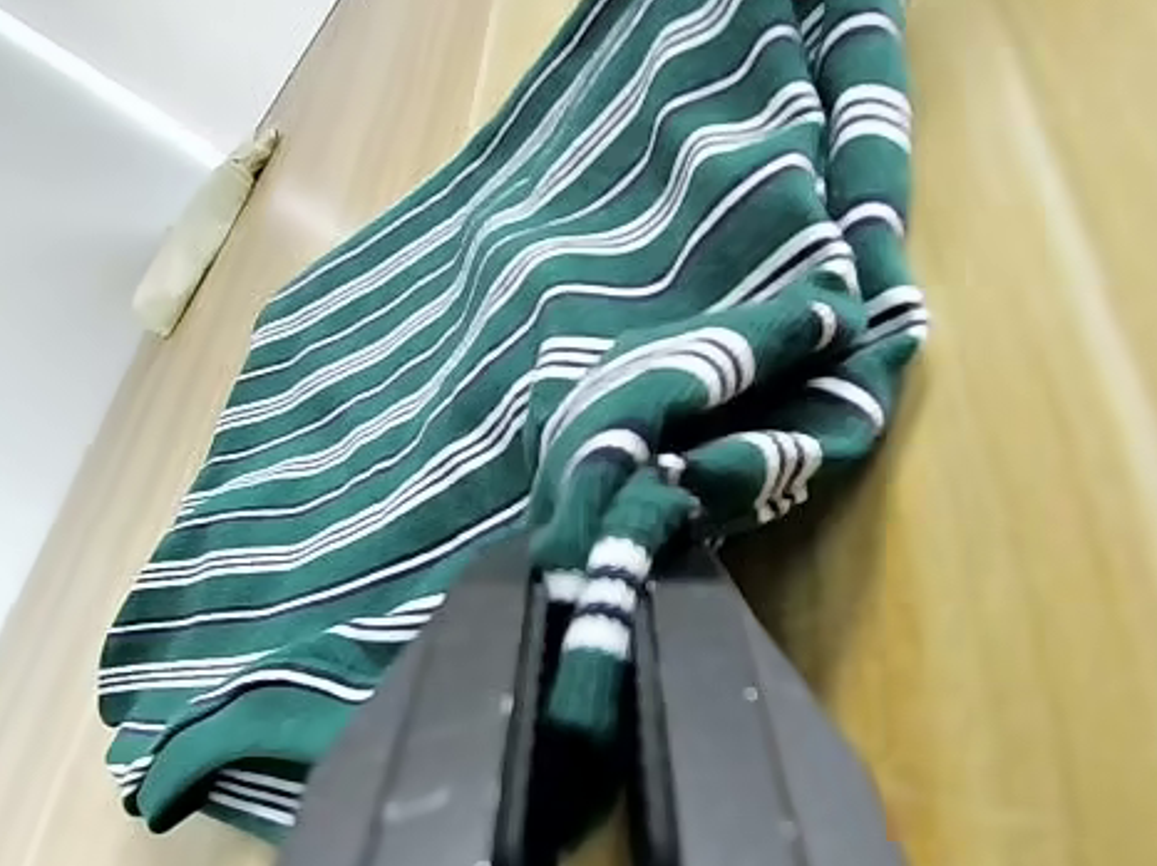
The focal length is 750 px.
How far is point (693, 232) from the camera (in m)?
0.120
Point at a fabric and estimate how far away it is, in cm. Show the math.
Location: (693, 125)
Endpoints: (157, 828), (900, 14)
Size in pixels = √((900 - 157)² + (828 - 14)²) = 1102 px
True size ≈ 20.7 cm
Distance from the camera = focal length × true size / size in pixels = 750 × 20.7 / 1102 = 14.1 cm
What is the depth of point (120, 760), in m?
0.200
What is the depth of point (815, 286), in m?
0.096
